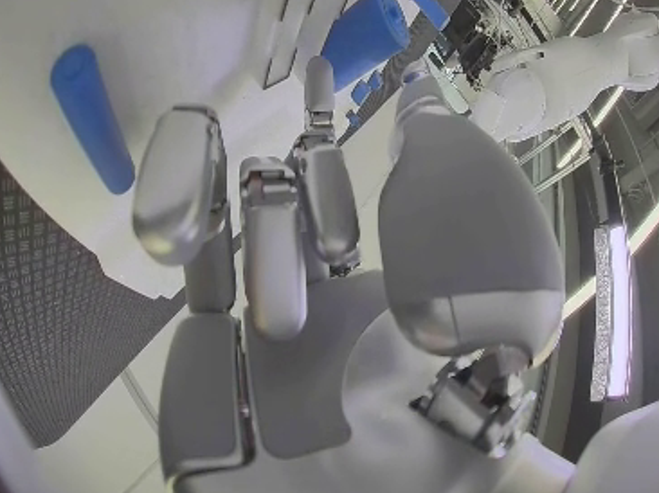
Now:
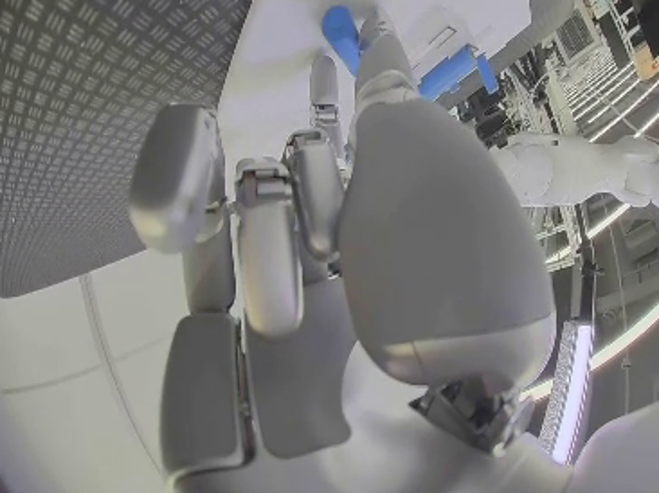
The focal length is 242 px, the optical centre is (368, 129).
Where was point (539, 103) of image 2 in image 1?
[515, 12]
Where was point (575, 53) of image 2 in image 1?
out of view
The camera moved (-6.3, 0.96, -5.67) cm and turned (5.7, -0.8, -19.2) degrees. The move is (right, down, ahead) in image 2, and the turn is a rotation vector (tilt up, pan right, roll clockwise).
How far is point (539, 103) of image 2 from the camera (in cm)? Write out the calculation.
Match in image 1: (515, 12)
Lens distortion: too large to triangulate
Depth by eye ≈ 69.9 cm
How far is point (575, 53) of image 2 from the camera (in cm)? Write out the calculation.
Match in image 1: out of view, so can't triangulate
Depth by eye ≈ 188.3 cm
